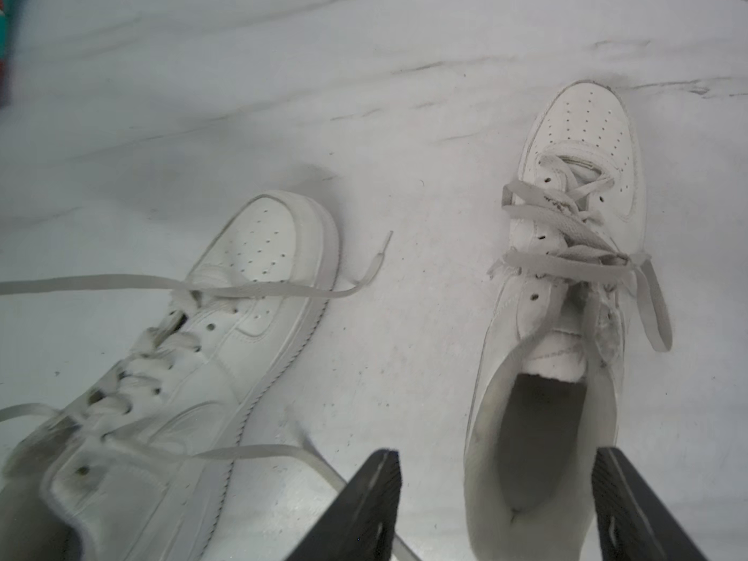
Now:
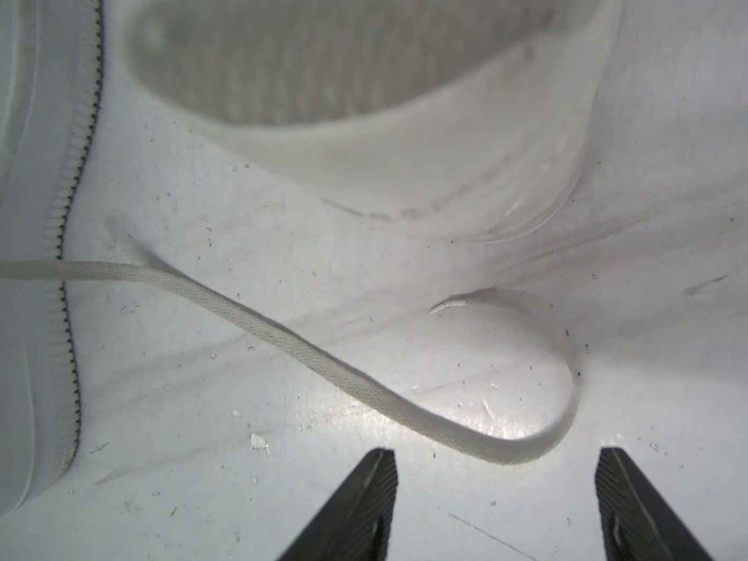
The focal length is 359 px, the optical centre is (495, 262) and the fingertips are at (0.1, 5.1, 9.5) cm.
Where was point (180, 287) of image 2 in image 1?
[319, 467]
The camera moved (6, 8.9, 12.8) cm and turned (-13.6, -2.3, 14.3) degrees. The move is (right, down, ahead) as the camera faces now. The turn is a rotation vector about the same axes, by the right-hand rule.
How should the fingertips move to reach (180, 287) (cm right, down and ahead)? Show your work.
Match in image 1: (319, 467)
Lens distortion: small
With the camera's turn undone = (319, 467) rotated by (13.6, 2.3, -14.3) degrees = (393, 394)
Parallax in x = 393 - 180 = 213 px
Pixels from centre = 393 - 495 = -102 px
Depth = (focal length * move right - pixels from centre * move ahead) / parallax = (359 * 6 - (-102) * 12.8) / 213 = (2154 - (-1305.6)) / 213 = 3459.6 / 213 = 16.2 cm
Right of the camera = (x - centre x) * depth / focal length = (180 - 495) * 16.2 / 359 = -14.2 cm
Down from the camera = (y - centre y) * depth / focal length = (287 - 262) * 16.2 / 359 = 1.1 cm
From the fingertips = (right, down, depth) - fingertips = (-14.2, 1.1, 16.2) - (0.1, 5.1, 9.5) = (-14.3, -4.0, 6.7) cm
Between the fingers? no
